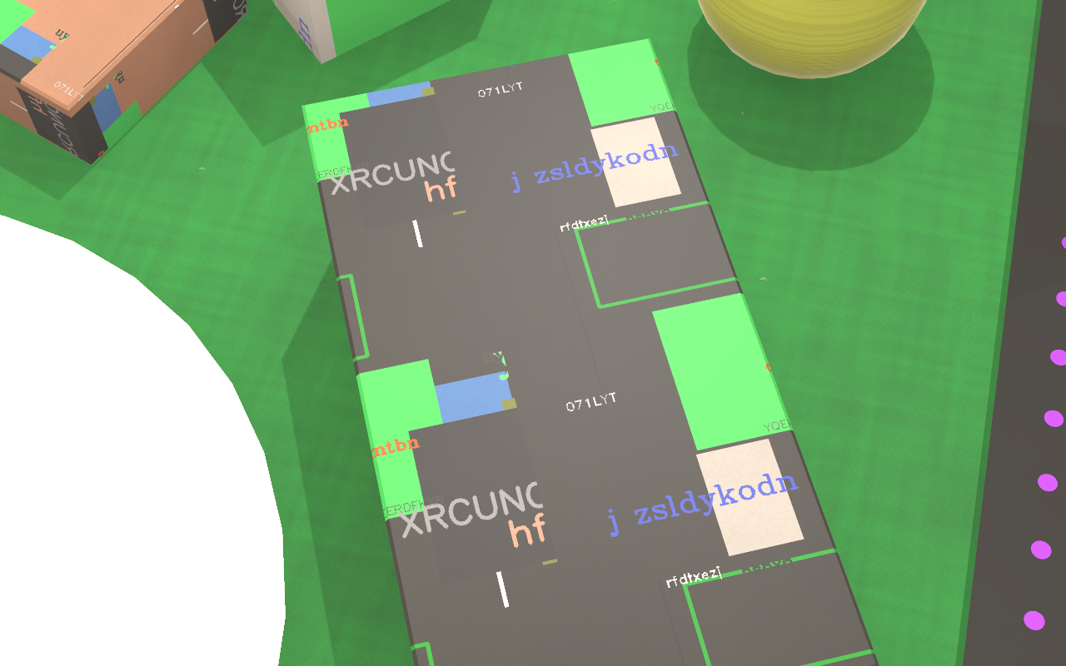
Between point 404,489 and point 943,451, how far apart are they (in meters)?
0.15

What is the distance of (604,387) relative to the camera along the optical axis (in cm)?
33.7

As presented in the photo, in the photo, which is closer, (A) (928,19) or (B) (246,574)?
(B) (246,574)

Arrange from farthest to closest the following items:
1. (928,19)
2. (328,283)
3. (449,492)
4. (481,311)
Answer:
(928,19) > (328,283) > (481,311) > (449,492)

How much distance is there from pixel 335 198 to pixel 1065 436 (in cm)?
89.1

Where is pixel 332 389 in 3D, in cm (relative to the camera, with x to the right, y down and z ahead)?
(-5.2, 1.5, 41.2)

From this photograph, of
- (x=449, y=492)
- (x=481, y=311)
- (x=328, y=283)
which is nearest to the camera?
(x=449, y=492)

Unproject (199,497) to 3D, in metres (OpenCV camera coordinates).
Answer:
(-0.080, 0.040, 0.380)

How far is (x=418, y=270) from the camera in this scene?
355mm

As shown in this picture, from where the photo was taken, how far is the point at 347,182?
0.37 metres

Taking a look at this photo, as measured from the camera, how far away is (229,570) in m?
0.37

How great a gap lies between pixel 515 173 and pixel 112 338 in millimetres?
116

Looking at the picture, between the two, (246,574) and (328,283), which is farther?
(328,283)

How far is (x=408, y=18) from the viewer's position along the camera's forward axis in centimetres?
47.8

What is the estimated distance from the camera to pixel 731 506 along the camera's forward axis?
1.056ft

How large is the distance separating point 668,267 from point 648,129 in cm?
4.0

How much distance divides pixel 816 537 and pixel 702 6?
18.5 cm

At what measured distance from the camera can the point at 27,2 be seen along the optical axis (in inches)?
17.79

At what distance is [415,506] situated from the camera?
1.062ft

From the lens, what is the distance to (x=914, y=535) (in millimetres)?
386

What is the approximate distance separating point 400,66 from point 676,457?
0.19 meters

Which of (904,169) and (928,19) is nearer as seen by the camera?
(904,169)

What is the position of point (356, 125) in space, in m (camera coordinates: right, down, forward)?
(-0.042, -0.050, 0.377)
